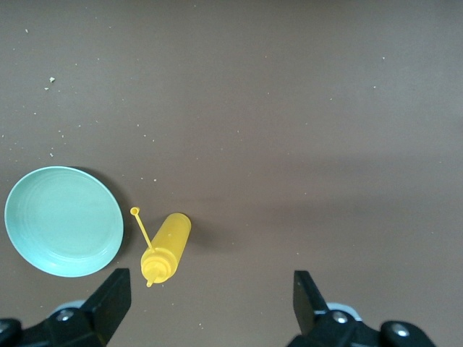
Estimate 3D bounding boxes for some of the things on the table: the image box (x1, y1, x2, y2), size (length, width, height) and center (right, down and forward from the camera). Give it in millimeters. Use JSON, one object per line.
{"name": "yellow squeeze bottle", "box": [130, 207, 191, 287], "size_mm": [94, 43, 160], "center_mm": [-112, 89, 416]}
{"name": "turquoise plate", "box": [4, 166, 123, 277], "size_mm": [194, 187, 22], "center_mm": [-287, 85, 486]}

